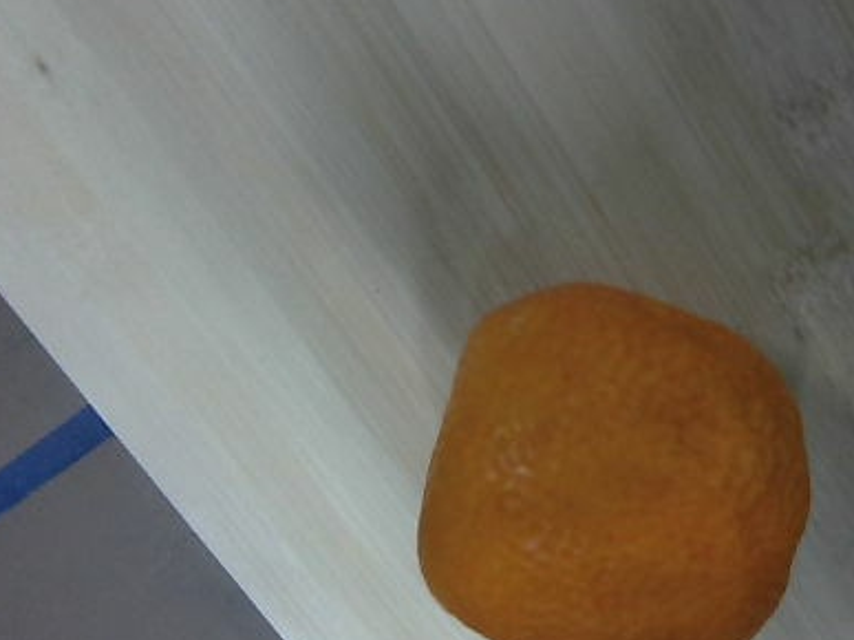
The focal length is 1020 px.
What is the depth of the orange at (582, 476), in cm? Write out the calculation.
Physical size ≈ 6.7 cm
Opposite edges: (440, 436), (796, 538)
Size in pixels = √((796 − 440)² + (538 − 436)²) = 370 px
Depth = focal length × physical size / size in pixels = 1020 × 6.7 / 370 = 18.5 cm
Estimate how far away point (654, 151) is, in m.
0.21
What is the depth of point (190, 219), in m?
0.22
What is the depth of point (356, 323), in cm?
22.6
